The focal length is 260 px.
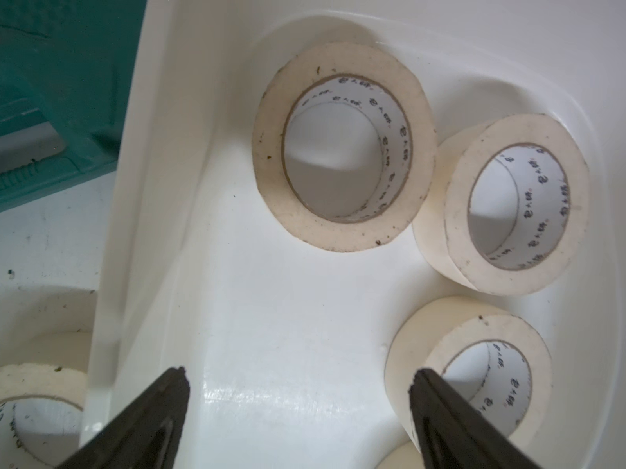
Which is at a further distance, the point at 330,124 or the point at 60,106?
the point at 330,124

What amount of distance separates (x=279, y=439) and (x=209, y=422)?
0.055 meters

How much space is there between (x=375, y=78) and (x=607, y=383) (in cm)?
26.7

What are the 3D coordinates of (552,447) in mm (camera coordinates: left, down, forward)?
(-196, 165, 226)

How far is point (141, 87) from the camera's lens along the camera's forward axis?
8.7 centimetres

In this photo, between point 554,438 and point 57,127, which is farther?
point 554,438

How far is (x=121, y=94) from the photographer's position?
11.7 cm

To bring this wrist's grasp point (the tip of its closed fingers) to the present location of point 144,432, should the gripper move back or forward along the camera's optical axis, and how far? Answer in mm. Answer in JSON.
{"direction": "back", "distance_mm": 27}

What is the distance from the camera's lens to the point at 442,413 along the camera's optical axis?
0.078 metres

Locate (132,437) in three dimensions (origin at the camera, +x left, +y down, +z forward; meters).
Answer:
(0.046, 0.048, 0.064)

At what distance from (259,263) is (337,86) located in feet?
0.397

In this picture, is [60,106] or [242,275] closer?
[60,106]

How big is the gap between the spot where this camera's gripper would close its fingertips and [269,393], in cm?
12.4

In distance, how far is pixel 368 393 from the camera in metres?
0.214

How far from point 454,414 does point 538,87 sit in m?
0.244

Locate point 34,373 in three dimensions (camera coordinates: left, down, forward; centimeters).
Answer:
(15.3, 7.1, 13.6)

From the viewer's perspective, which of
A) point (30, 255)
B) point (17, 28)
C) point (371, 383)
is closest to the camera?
point (17, 28)

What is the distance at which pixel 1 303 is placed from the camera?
0.521 ft

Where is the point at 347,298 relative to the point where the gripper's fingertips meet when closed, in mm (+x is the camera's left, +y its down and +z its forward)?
(-30, -4, 107)

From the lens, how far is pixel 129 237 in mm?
90

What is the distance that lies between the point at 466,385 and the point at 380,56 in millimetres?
250

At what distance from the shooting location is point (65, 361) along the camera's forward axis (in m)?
0.143

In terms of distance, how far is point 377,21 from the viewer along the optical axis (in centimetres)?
17.8

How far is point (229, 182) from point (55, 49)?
0.321ft

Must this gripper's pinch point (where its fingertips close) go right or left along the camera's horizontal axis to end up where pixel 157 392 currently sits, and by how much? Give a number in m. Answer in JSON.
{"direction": "left", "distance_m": 0.042}

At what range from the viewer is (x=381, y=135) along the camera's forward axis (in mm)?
192

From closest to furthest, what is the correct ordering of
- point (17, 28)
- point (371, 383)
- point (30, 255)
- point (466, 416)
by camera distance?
point (466, 416) → point (17, 28) → point (30, 255) → point (371, 383)
